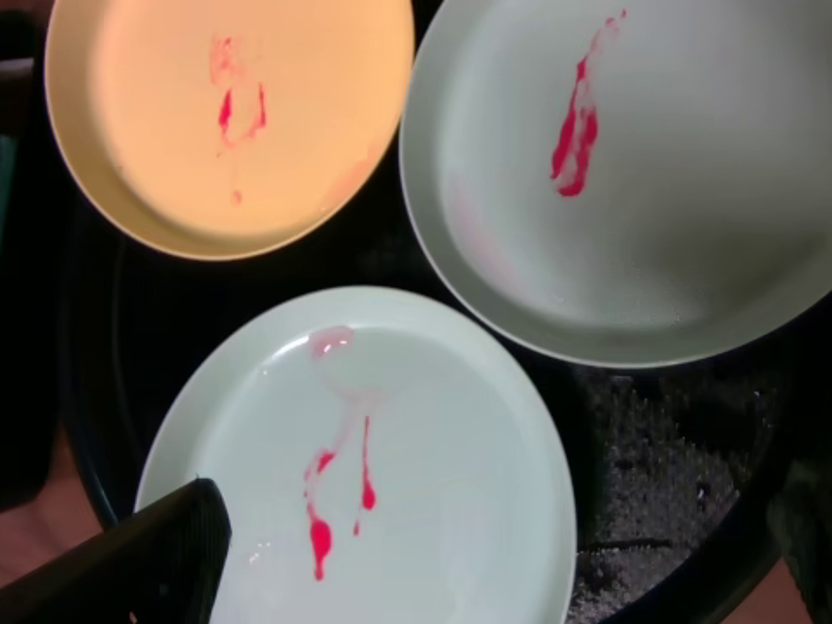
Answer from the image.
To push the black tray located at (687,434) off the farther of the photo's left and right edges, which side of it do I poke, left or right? Right
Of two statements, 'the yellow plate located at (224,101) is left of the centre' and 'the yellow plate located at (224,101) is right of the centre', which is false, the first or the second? The second
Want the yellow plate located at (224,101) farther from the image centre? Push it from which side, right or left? Right
